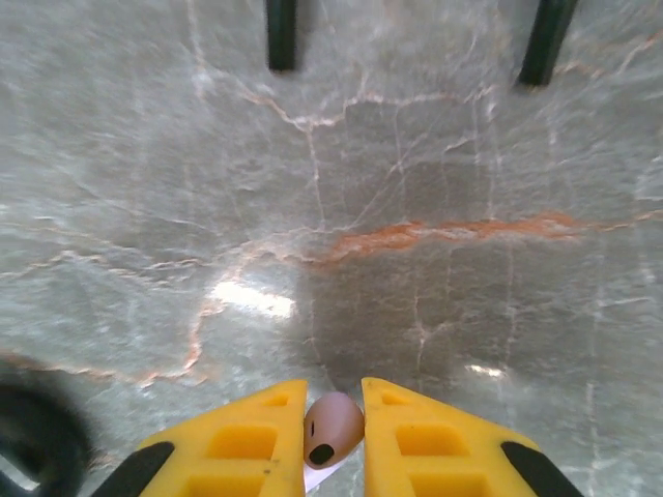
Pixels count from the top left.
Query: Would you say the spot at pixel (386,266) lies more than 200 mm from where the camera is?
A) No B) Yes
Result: A
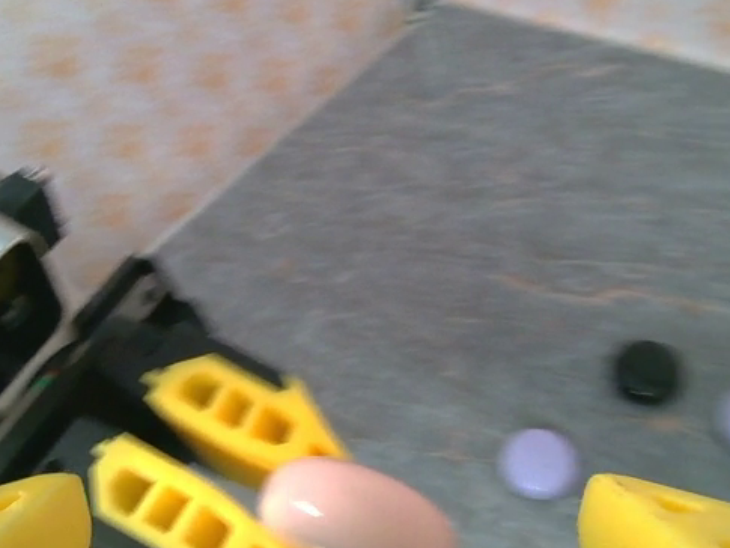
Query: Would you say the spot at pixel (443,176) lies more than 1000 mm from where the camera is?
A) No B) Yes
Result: A
